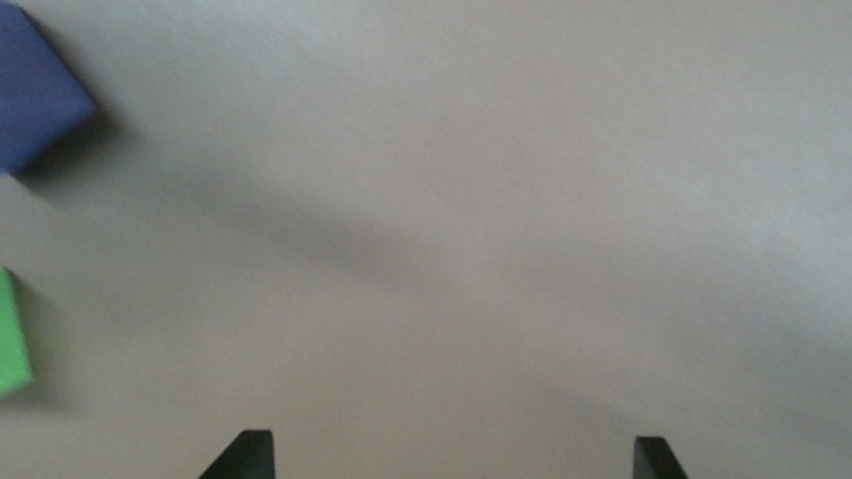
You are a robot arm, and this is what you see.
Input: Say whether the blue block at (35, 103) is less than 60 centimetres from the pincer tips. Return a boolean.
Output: True
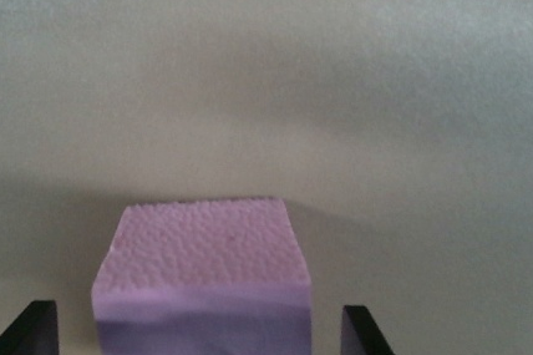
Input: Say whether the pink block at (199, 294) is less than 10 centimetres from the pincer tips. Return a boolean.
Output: True
